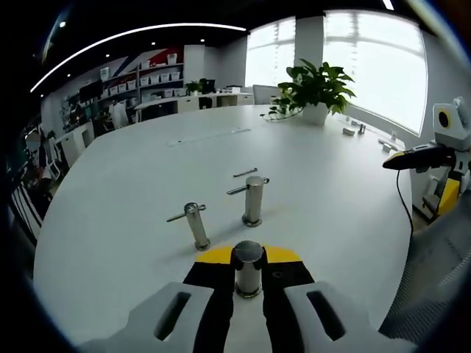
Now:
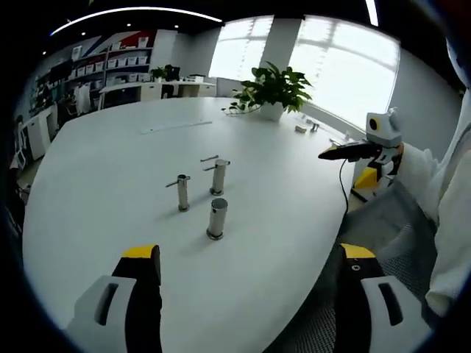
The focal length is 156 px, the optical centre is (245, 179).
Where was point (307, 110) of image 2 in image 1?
[348, 111]
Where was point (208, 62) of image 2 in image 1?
[242, 72]
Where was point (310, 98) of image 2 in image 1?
[353, 95]
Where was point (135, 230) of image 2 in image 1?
[139, 267]
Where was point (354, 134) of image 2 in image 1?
[400, 134]
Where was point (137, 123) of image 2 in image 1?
[166, 135]
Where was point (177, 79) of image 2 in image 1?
[214, 91]
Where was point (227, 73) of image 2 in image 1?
[262, 81]
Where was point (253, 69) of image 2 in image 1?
[288, 69]
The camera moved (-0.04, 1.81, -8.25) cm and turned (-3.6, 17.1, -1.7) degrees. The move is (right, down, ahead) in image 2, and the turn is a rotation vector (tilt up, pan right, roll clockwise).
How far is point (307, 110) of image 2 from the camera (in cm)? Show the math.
Match in image 1: (348, 111)
Lens distortion: too large to triangulate
Depth ≈ 219.3 cm
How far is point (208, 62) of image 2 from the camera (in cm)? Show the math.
Match in image 1: (242, 72)
Lens distortion: too large to triangulate
Depth ≈ 341.8 cm
